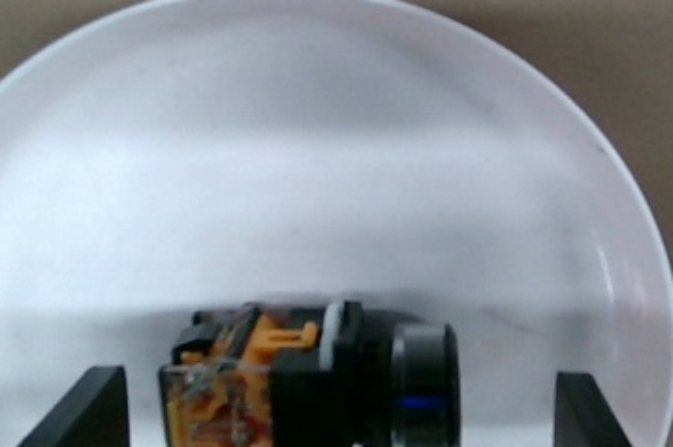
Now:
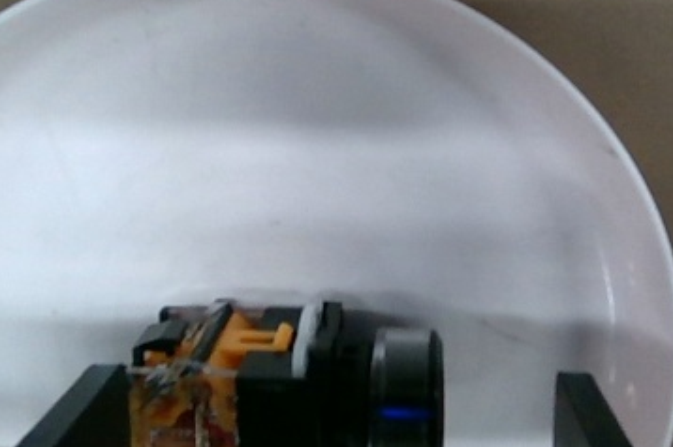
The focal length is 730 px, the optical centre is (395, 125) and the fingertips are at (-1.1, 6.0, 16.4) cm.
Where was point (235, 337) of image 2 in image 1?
[265, 336]
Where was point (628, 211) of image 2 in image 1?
[620, 204]
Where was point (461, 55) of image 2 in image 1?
[458, 68]
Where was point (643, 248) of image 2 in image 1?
[636, 239]
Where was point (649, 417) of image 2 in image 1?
[650, 397]
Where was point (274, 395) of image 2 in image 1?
[302, 388]
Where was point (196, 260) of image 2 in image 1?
[224, 267]
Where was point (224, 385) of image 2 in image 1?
[258, 380]
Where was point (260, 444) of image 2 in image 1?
[291, 433]
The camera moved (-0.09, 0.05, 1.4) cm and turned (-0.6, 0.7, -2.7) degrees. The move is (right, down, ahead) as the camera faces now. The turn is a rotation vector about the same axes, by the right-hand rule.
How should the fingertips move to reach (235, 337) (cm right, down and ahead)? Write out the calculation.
In image 1: (265, 336)
Lens distortion: small
Corrected for the turn = (265, 336) rotated by (0.6, -0.7, 2.7) degrees = (247, 322)
Shift in y = 322 - 337 = -15 px
Pixels from centre = 322 - 125 = 197 px
Depth = (focal length * move down - pixels from centre * move ahead) / shift = (730 * 0.05 - 197 * 1.4) / (-15) = (36.5 - 275.8) / (-15) = -239.3 / (-15) = 16.0 cm
Right of the camera = (x - centre x) * depth / focal length = (235 - 395) * 16.0 / 730 = -3.5 cm
Down from the camera = (y - centre y) * depth / focal length = (337 - 125) * 16.0 / 730 = 4.6 cm
Offset = (right, down, depth) - fingertips = (-3.5, 4.6, 16.0) - (-1.1, 6.0, 16.4) = (-2.4, -1.4, -0.4) cm
Between the fingers? maybe
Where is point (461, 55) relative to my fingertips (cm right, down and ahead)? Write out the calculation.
In image 1: (458, 68)
Lens distortion: small
Corrected for the turn = (458, 68) rotated by (0.6, -0.7, 2.7) degrees = (452, 63)
Shift in x = 452 - 461 = -9 px, too small to triangulate
Depth by eye ~ 15.1 cm
Right of the camera = (x - centre x) * depth / focal length = (461 - 395) * 15.1 / 730 = 1.4 cm
Down from the camera = (y - centre y) * depth / focal length = (55 - 125) * 15.1 / 730 = -1.4 cm
Offset = (right, down, depth) - fingertips = (1.4, -1.4, 15.1) - (-1.1, 6.0, 16.4) = (2.5, -7.4, -1.3) cm
Between the fingers? no
